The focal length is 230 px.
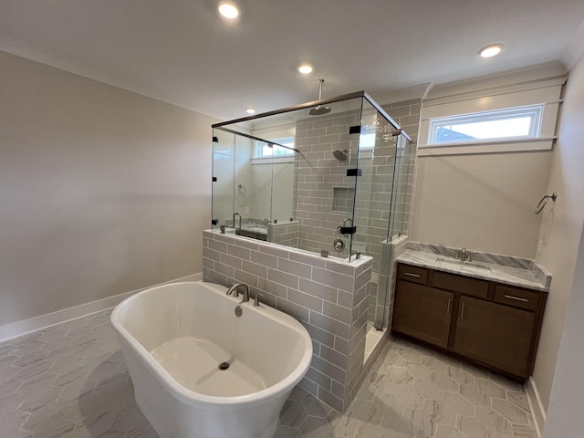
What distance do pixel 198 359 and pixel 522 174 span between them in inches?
132

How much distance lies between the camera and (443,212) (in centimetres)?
255

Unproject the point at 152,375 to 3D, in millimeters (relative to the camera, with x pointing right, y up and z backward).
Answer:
(-738, -830, -1221)

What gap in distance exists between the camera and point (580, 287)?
0.56m

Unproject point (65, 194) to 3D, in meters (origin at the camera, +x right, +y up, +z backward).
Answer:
(-2.34, 0.25, -2.38)

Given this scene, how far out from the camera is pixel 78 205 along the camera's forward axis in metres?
2.47

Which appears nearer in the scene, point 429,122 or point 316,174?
point 429,122

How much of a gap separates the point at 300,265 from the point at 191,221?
2438mm

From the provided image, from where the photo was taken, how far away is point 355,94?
5.15ft

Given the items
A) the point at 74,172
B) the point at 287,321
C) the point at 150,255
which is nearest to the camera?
the point at 287,321

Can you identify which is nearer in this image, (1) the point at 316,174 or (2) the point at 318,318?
(2) the point at 318,318

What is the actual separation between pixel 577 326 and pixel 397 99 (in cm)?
267

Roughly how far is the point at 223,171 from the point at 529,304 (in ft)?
10.7

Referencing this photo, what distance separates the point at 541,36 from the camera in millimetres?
1624

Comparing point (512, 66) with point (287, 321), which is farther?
point (512, 66)

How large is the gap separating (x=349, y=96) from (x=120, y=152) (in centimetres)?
268

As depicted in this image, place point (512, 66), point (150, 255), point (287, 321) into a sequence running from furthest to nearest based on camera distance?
point (150, 255), point (512, 66), point (287, 321)

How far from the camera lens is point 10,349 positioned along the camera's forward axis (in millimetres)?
2062

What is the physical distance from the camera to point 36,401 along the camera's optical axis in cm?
161

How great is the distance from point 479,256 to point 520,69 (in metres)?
1.75

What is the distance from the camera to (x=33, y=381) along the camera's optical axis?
1.76 m

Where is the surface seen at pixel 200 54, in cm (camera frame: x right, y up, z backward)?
(-80, 144, -201)

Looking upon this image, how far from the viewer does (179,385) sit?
3.66ft
